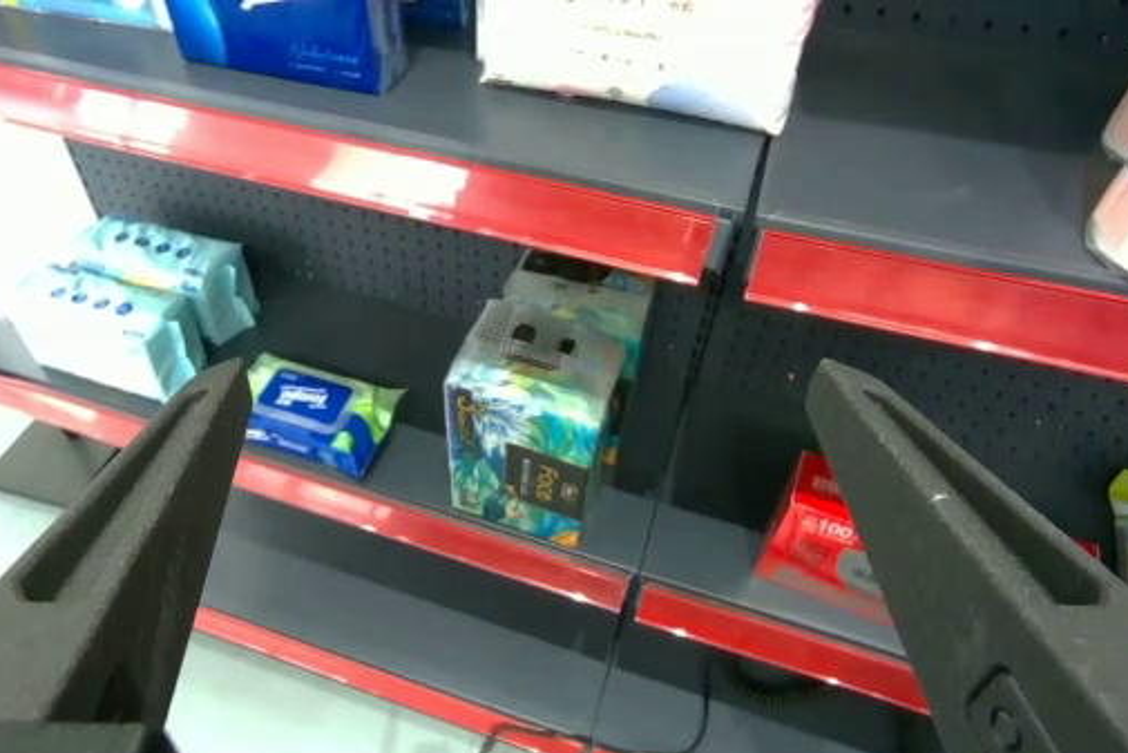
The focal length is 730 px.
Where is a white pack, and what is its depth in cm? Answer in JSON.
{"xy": [691, 56], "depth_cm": 43.3}
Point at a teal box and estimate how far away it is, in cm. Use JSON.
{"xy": [532, 378], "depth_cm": 59.9}
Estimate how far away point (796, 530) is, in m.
0.640
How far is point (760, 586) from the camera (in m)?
0.692
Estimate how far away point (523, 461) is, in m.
0.641
